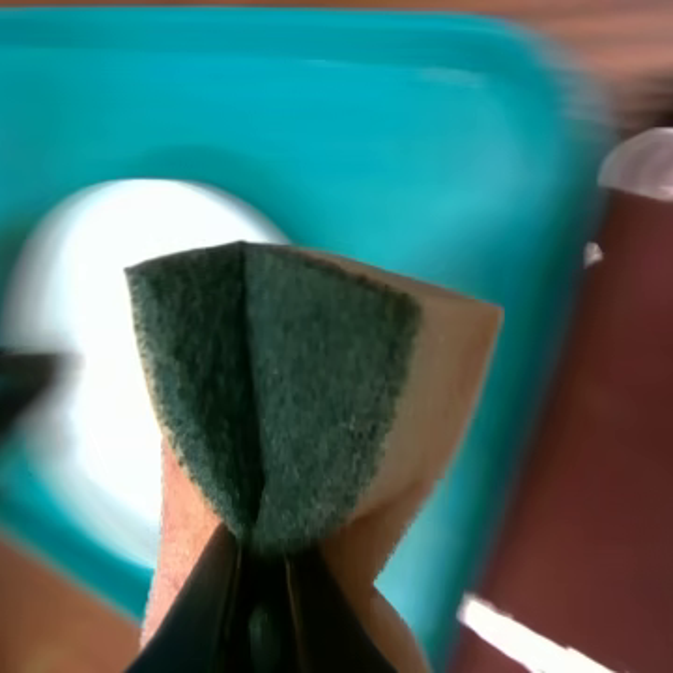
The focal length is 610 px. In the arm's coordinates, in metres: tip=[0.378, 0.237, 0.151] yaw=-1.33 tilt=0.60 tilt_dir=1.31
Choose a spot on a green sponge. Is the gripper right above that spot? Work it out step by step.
Green sponge: pixel (285, 343)
Spot straight below the gripper: (472, 375)
Offset right in the picture ≈ 0.004 m
Offset up in the picture ≈ 0.034 m
Picture right, in the arm's axes = (cos(yaw), sin(yaw)) = (cos(-1.33), sin(-1.33)) = (0.238, -0.971)
Picture up, in the arm's axes = (-sin(yaw), cos(yaw)) = (0.971, 0.238)
Move = offset right × picture right + offset up × picture up = 0.004 × (0.238, -0.971) + 0.034 × (0.971, 0.238) = (0.034, 0.004) m
Goal = tip + move = (0.378, 0.237) + (0.034, 0.004) = (0.412, 0.241) m
Distance to move = √(0.034² + 0.004²) = 0.034 m
Lined up (within 0.02 m)? 0.034 ≥ 0.02, so no
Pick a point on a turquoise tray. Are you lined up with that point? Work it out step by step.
Turquoise tray: pixel (384, 122)
Spot straight below the gripper: (472, 375)
Offset right in the picture ≈ -0.039 m
Offset up in the picture ≈ 0.093 m
Picture right, in the arm's axes = (cos(yaw), sin(yaw)) = (cos(-1.33), sin(-1.33)) = (0.238, -0.971)
Picture up, in the arm's axes = (-sin(yaw), cos(yaw)) = (0.971, 0.238)
Move = offset right × picture right + offset up × picture up = -0.039 × (0.238, -0.971) + 0.093 × (0.971, 0.238) = (0.081, 0.060) m
Goal = tip + move = (0.378, 0.237) + (0.081, 0.060) = (0.459, 0.297) m
Distance to move = √(0.081² + 0.060²) = 0.101 m
Lined up (within 0.02 m)? 0.101 ≥ 0.02, so no
